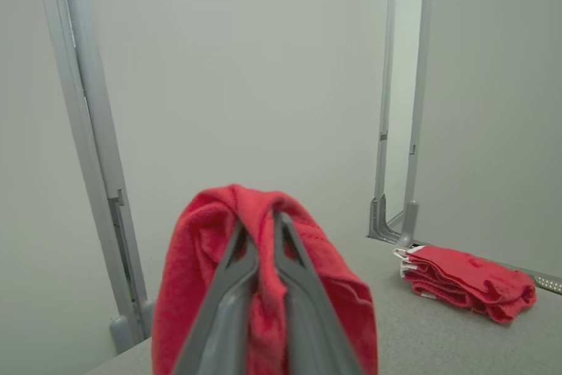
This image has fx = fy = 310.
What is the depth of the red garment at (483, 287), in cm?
40.4
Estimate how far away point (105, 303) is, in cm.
60.7
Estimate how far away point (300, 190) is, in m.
0.96
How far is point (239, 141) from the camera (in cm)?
75.8
